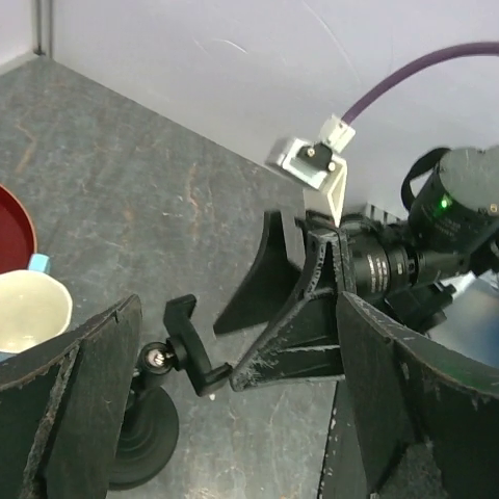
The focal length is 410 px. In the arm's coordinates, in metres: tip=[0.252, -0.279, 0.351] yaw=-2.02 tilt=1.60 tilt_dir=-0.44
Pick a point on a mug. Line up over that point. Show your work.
Mug: at (19, 309)
Spot straight below the gripper: (138, 492)
Gap right in the image ≈ -0.133 m
Gap up in the image ≈ 0.112 m
Image right, in the arm's axes = (cos(yaw), sin(yaw)) = (cos(-2.02), sin(-2.02)) = (-0.434, -0.901)
Image up, in the arm's axes = (-sin(yaw), cos(yaw)) = (0.901, -0.434)
Move = gap right · image right + gap up · image up = -0.133 · (-0.434, -0.901) + 0.112 · (0.901, -0.434) = (0.159, 0.071) m
Target = tip + move = (0.252, -0.279) + (0.159, 0.071) = (0.411, -0.208) m
Length of the move = √(0.159² + 0.071²) = 0.174 m
Already lined up (within 0.02 m)? 0.174 ≥ 0.02, so no
